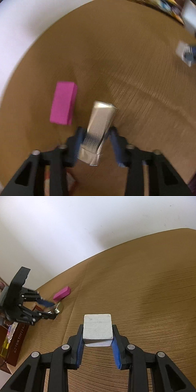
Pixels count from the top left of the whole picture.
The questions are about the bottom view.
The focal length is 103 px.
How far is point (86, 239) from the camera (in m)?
0.402
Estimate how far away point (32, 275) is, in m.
0.661
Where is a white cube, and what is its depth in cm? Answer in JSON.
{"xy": [97, 326], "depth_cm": 10.5}
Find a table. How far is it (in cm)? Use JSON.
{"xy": [172, 291], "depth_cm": 14.0}
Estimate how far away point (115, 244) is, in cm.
39.4
